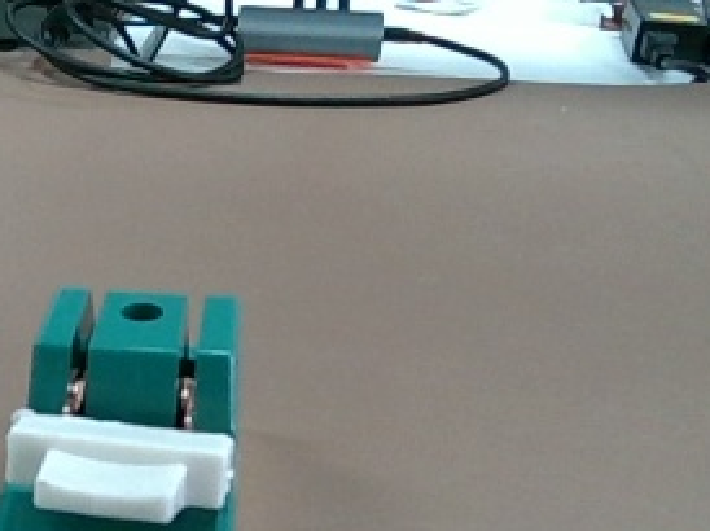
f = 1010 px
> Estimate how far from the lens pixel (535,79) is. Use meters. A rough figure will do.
0.69 meters
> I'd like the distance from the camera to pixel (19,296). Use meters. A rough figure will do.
0.31 meters
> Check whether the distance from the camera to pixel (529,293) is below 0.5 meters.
yes
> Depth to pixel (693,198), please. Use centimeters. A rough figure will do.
46 centimeters
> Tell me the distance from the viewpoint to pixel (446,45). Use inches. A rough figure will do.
27 inches
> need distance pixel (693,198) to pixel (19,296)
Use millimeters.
292 millimeters
